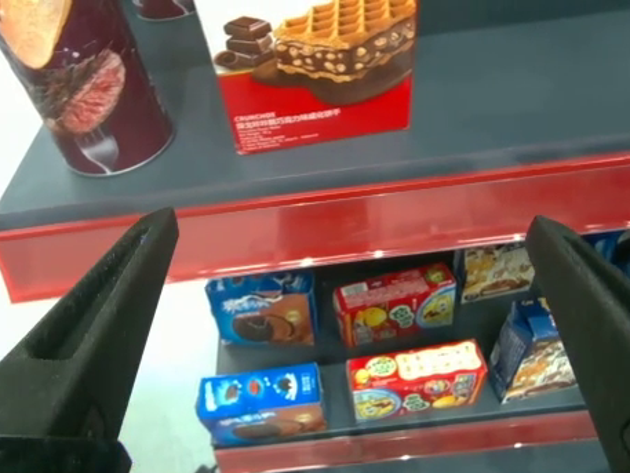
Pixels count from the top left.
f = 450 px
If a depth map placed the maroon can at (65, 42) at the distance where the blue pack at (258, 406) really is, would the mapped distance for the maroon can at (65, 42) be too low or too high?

Too high.

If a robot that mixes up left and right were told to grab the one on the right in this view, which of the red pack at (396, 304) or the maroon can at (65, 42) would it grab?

The maroon can.

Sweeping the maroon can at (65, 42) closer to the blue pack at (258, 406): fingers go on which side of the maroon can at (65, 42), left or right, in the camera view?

Left.

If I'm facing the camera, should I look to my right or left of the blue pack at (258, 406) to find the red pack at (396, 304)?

Left.

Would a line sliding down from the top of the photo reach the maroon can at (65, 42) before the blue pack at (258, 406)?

Yes.

